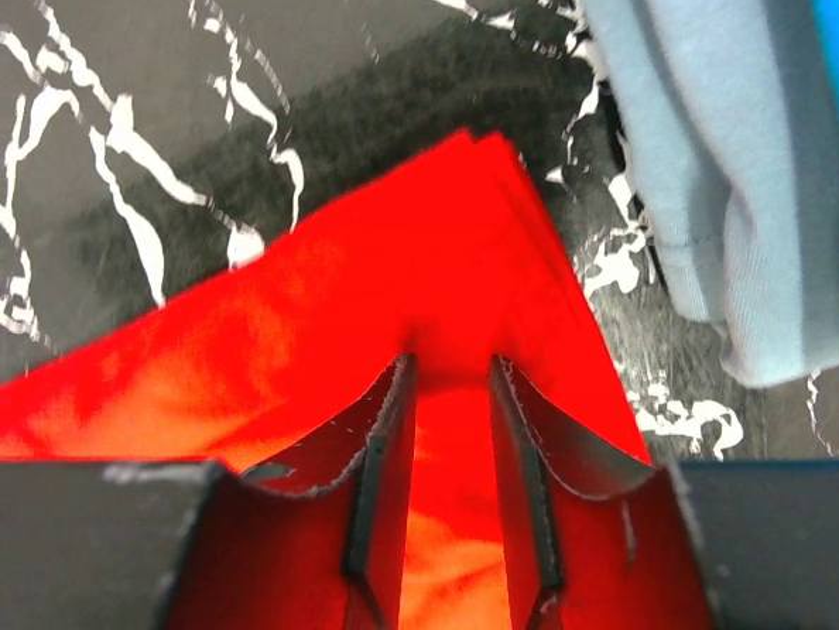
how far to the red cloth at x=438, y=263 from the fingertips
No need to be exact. 3 cm
